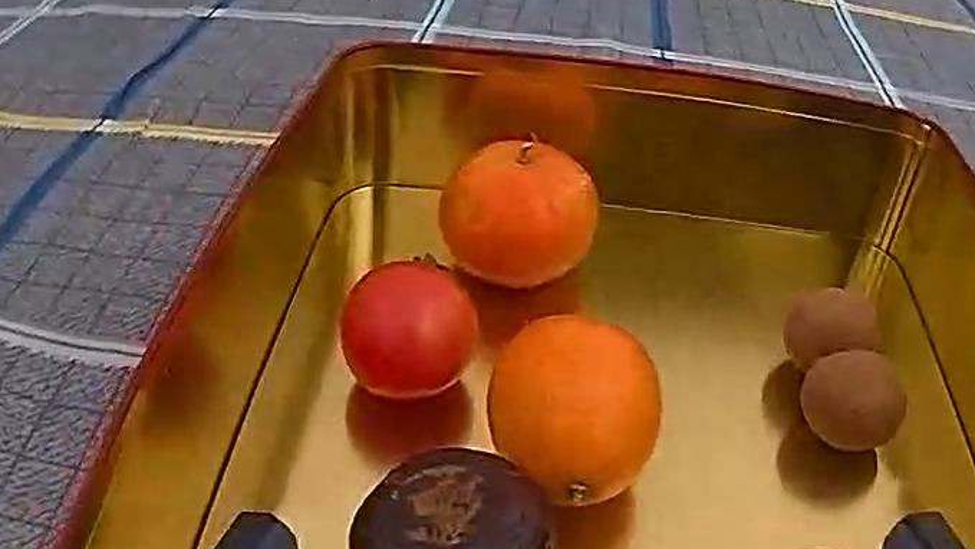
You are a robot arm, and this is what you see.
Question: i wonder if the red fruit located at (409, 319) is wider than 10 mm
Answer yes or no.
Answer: Yes.

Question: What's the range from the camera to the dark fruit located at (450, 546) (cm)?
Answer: 14.4 cm.

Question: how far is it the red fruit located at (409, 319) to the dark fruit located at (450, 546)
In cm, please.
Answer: 5.7 cm.

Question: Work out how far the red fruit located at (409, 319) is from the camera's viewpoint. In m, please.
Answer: 0.184 m.

